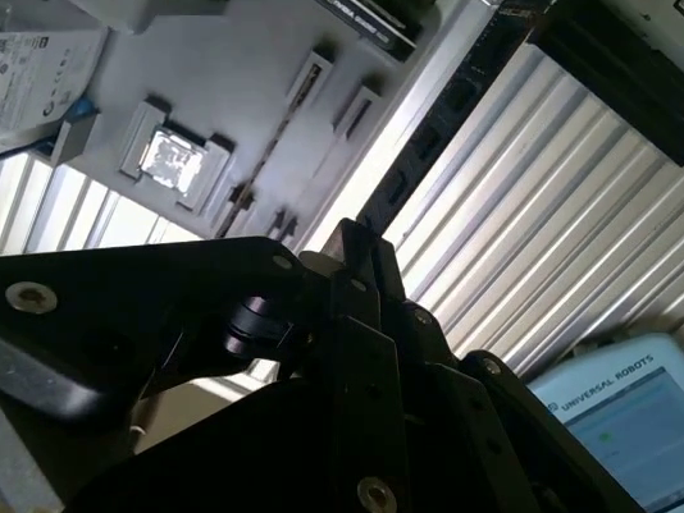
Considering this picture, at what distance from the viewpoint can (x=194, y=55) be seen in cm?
31.7

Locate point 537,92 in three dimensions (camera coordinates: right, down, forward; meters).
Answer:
(0.128, -0.107, 0.333)

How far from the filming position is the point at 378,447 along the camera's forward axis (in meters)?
0.070

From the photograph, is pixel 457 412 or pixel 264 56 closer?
pixel 457 412

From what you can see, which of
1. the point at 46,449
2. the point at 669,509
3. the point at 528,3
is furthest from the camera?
the point at 669,509

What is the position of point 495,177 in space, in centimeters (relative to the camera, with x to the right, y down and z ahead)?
(10.8, -5.6, 35.8)

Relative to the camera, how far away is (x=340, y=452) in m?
0.066

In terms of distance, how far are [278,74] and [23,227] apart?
0.230 m

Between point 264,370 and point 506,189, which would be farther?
point 264,370

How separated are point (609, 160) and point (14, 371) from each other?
37.6 centimetres

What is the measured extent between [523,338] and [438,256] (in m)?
0.107

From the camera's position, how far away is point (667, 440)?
423 millimetres

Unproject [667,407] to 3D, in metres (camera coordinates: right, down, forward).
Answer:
(0.266, 0.124, 0.406)

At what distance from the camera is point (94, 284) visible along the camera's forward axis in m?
0.079

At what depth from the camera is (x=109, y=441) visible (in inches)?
2.67

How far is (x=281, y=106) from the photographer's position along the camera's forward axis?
0.330 m

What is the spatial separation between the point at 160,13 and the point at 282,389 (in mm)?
180

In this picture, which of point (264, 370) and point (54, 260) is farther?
point (264, 370)

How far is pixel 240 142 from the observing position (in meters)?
0.340

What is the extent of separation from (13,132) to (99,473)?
26.7 centimetres

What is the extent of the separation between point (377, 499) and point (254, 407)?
0.025 meters

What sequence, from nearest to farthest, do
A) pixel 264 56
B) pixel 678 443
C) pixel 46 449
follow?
pixel 46 449 < pixel 264 56 < pixel 678 443

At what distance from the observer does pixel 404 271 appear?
0.392 m
